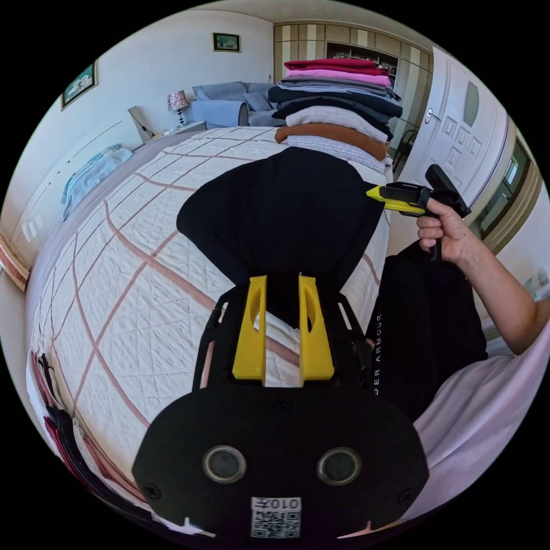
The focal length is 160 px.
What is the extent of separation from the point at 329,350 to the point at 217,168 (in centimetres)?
50.2

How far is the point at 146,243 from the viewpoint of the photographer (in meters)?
0.24

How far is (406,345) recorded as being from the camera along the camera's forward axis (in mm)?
224

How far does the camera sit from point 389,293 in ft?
0.96

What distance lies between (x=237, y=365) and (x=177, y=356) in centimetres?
14.6

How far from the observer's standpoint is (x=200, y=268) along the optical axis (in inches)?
8.38

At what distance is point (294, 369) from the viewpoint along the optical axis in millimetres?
162

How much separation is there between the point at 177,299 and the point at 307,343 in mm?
189

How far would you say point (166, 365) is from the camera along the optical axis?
0.15m

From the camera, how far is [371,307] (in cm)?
25.3

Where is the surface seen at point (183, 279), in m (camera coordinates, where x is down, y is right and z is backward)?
(-0.001, -0.133, -0.204)

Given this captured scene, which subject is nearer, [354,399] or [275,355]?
[354,399]

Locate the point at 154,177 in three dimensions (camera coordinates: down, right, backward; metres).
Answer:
(-0.365, -0.436, -0.398)

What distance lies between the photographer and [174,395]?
0.444 ft

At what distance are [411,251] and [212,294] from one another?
462 mm

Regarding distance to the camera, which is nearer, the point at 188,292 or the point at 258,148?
the point at 188,292

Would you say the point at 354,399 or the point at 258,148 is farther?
the point at 258,148

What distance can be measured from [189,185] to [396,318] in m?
0.56

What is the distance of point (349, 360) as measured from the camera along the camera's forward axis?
65 millimetres

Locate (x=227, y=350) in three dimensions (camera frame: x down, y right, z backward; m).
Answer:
(0.033, -0.024, -0.070)

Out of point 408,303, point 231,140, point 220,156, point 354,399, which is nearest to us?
point 354,399

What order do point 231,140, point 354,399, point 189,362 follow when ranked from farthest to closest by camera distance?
1. point 231,140
2. point 189,362
3. point 354,399
